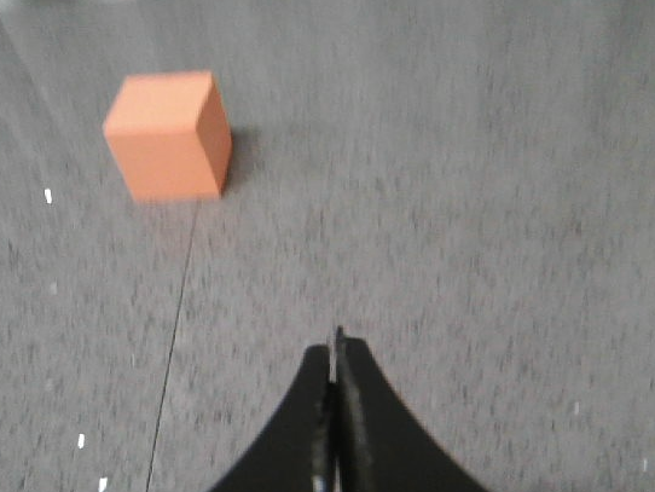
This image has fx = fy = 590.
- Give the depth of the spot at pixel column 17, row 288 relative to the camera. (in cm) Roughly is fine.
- 36 cm from the camera.
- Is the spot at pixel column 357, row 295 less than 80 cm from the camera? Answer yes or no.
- Yes
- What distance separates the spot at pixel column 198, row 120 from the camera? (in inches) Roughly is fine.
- Roughly 14 in.
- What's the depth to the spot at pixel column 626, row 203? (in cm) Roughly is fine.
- 37 cm.
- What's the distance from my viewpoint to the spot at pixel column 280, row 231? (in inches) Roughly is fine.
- Somewhere near 15 in.
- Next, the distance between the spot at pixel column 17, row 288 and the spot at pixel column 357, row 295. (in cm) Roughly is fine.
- I'd say 21 cm.
